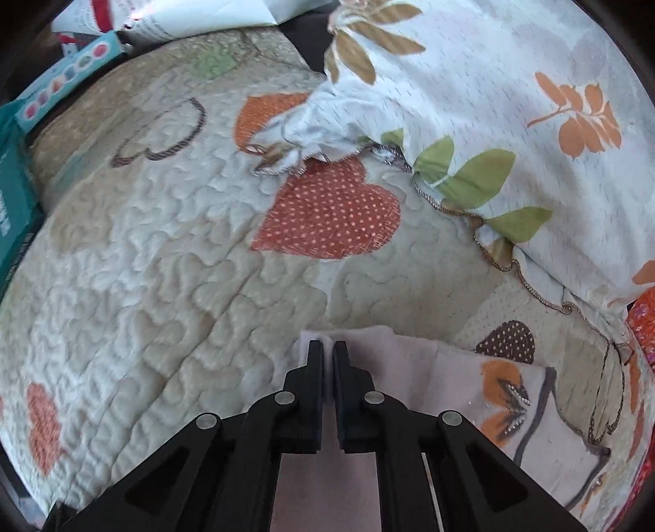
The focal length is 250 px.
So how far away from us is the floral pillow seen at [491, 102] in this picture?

0.10 metres.

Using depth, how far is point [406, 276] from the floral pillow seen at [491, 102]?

0.13 metres.

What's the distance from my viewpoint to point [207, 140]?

0.18 metres.

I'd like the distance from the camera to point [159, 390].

0.11 metres.

